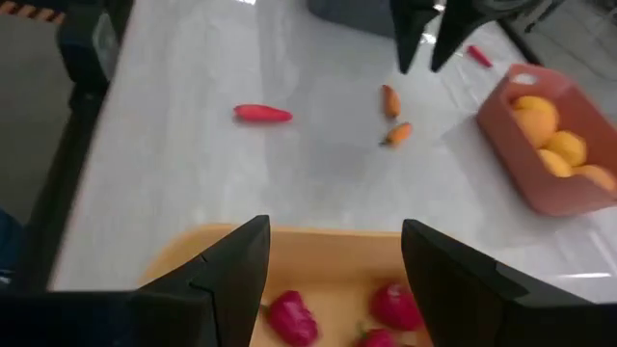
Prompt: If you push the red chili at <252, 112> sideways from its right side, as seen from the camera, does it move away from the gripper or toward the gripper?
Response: away from the gripper

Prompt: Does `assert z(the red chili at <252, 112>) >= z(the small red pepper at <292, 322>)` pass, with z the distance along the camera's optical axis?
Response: yes

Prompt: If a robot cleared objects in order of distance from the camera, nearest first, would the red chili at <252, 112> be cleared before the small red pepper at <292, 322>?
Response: no

